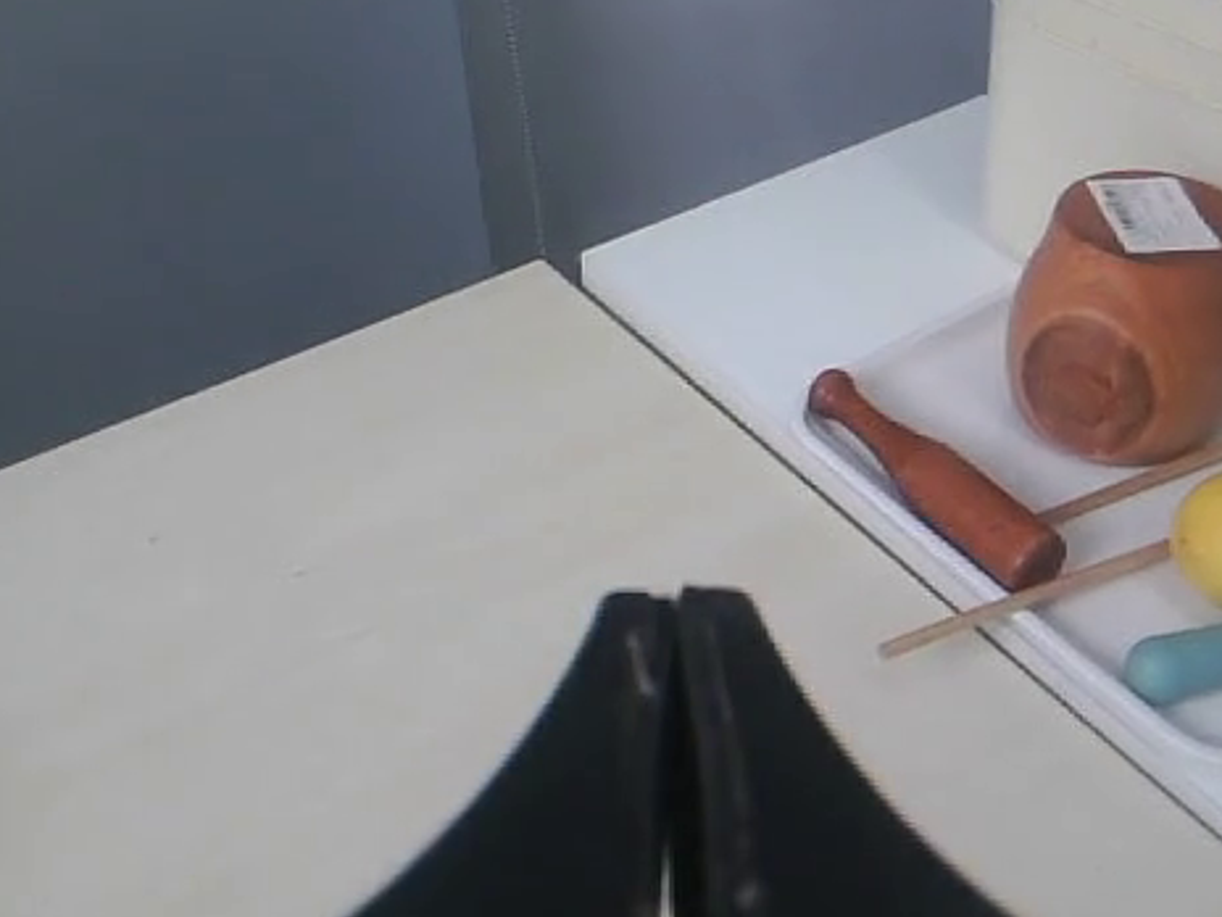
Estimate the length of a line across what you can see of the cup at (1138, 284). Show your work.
True size ~ 13.1 cm
Endpoints: (1113, 461), (1154, 172)
Apparent size = sqrt((1154 - 1113)**2 + (461 - 172)**2) = 292 px
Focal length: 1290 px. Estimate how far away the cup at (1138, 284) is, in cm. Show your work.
Depth = focal length * true size / apparent size = 1290 * 13.1 / 292 = 57.9 cm
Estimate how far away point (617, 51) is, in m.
1.10
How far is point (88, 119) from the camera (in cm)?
85.6
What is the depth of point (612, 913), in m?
0.07
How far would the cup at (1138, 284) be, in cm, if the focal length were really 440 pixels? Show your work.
Depth = focal length * true size / apparent size = 440 * 13.1 / 292 = 19.7 cm
